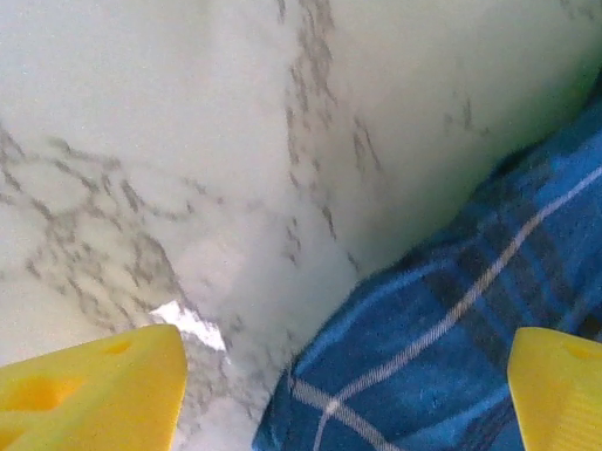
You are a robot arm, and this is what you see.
Is the target, the plaid cloth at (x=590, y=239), left or right of where the fingers are?
=> right
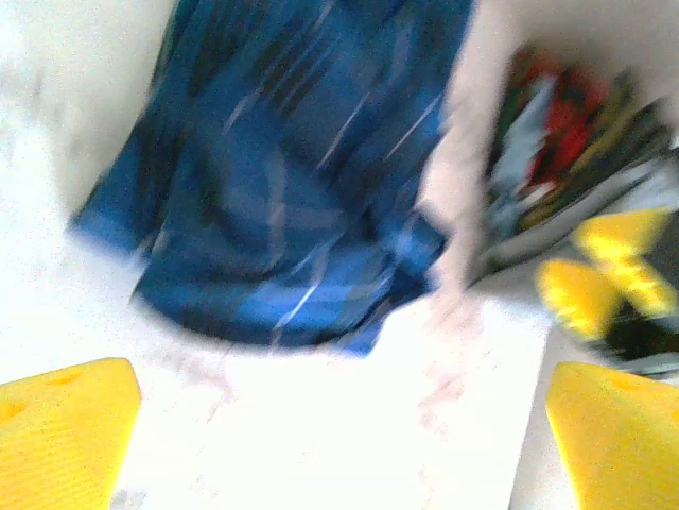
Is the target, the plaid cloth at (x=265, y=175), left or right of where the fingers are?
=> left
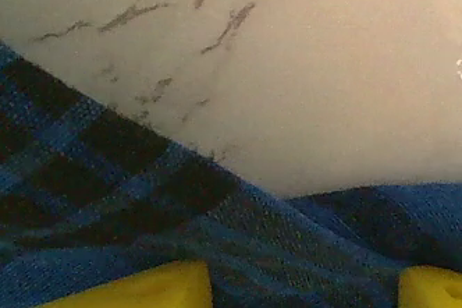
Is the target, the plaid cloth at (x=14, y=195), left or right of where the fingers are?
=> left
